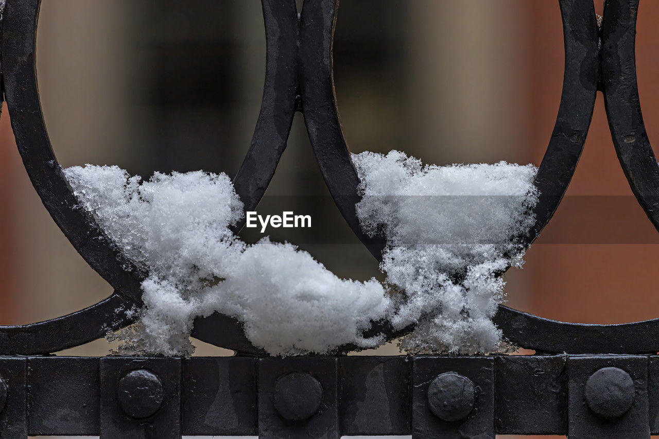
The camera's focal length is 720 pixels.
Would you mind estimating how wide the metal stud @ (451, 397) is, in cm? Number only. 2.0
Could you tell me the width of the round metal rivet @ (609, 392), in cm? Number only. 2.1
